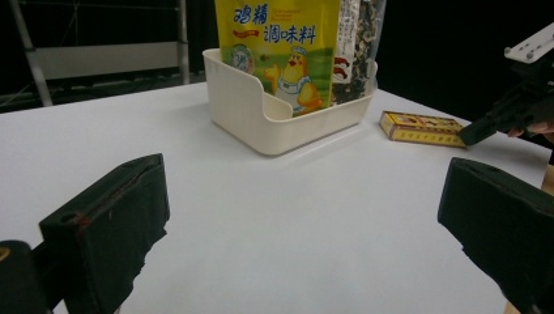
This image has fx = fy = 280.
If the camera's axes are x forward, y right, z down, what are the coordinates of the yellow seasoning pouch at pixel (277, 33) relative to the camera, in inches?
=> [12.6, 0.0, -5.5]
